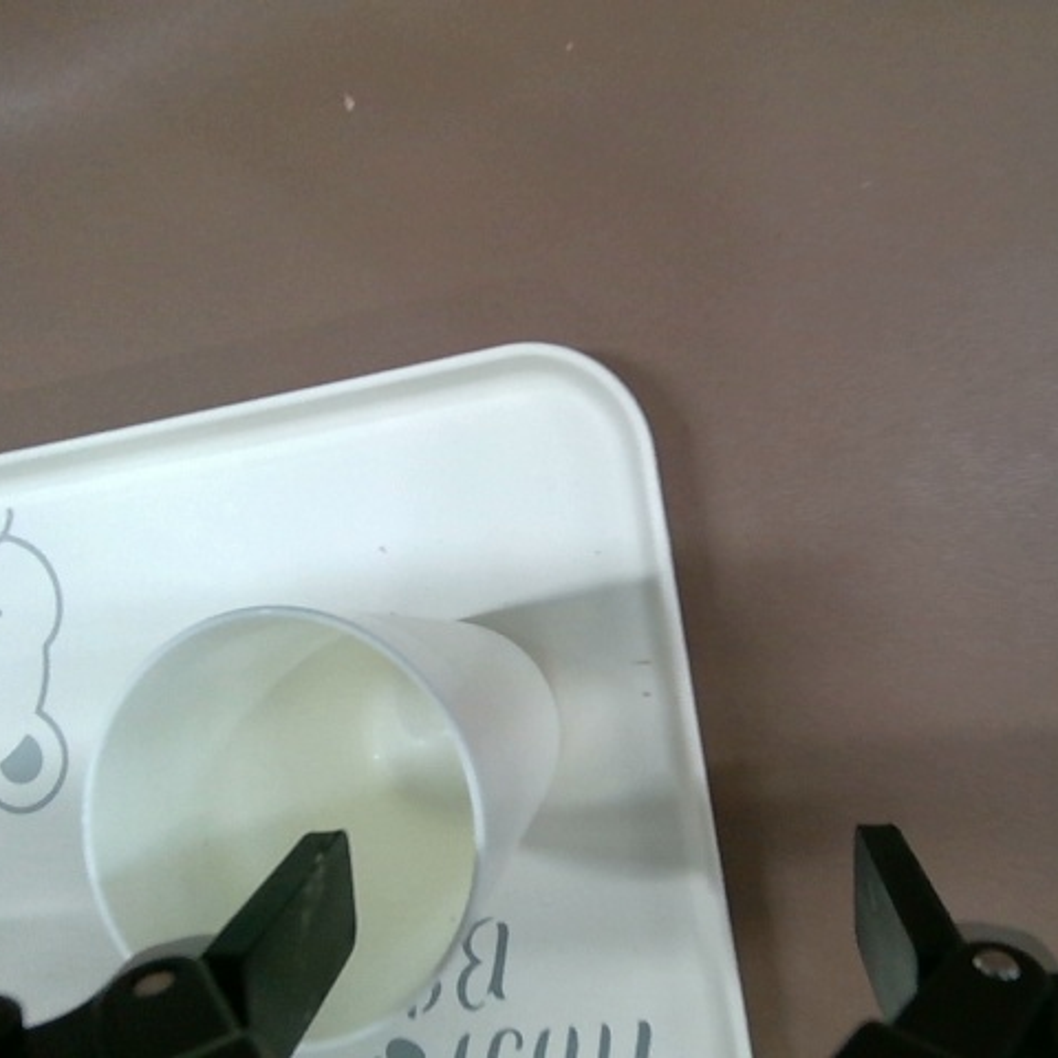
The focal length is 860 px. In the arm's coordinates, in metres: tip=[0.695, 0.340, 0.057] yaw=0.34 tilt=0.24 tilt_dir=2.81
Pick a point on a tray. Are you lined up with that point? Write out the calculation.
Tray: pixel (481, 486)
Spot straight below the gripper: (657, 770)
Error right in the picture ≈ -0.047 m
Error up in the picture ≈ 0.075 m
Picture right, in the arm's axes = (cos(yaw), sin(yaw)) = (cos(0.34), sin(0.34)) = (0.943, 0.333)
Picture up, in the arm's axes = (-sin(yaw), cos(yaw)) = (-0.333, 0.943)
Move = error right × picture right + error up × picture up = -0.047 × (0.943, 0.333) + 0.075 × (-0.333, 0.943) = (-0.069, 0.055) m
Goal = tip + move = (0.695, 0.340) + (-0.069, 0.055) = (0.626, 0.395) m
Distance to move = √((-0.069)² + 0.055²) = 0.088 m
Lined up (within 0.02 m)? 0.088 ≥ 0.02, so no
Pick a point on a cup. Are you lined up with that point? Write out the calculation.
Cup: pixel (274, 726)
Spot straight below the gripper: (657, 770)
Error right in the picture ≈ -0.088 m
Error up in the picture ≈ 0.015 m
Picture right, in the arm's axes = (cos(yaw), sin(yaw)) = (cos(0.34), sin(0.34)) = (0.943, 0.333)
Picture up, in the arm's axes = (-sin(yaw), cos(yaw)) = (-0.333, 0.943)
Move = error right × picture right + error up × picture up = -0.088 × (0.943, 0.333) + 0.015 × (-0.333, 0.943) = (-0.088, -0.015) m
Goal = tip + move = (0.695, 0.340) + (-0.088, -0.015) = (0.607, 0.325) m
Distance to move = √((-0.088)² + (-0.015)²) = 0.089 m
Lined up (within 0.02 m)? 0.089 ≥ 0.02, so no
